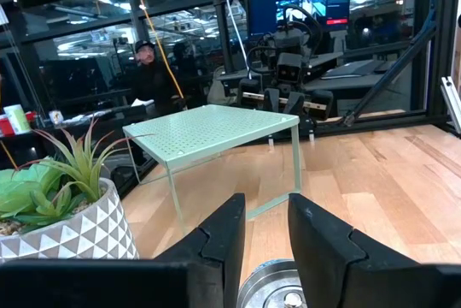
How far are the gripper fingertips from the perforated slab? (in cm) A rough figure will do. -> 35 cm
